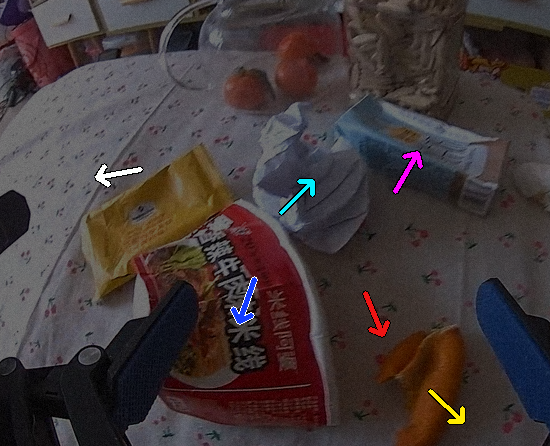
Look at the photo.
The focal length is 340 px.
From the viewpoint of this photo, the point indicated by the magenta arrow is 0.201 m away.
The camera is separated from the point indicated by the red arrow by 0.180 m.
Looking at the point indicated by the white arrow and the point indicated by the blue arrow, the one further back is the point indicated by the white arrow.
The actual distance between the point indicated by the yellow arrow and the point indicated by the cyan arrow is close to 0.156 m.
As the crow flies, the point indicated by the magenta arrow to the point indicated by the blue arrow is 0.147 m.
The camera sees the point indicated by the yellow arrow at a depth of 0.140 m.
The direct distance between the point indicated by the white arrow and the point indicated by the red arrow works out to 0.278 m.
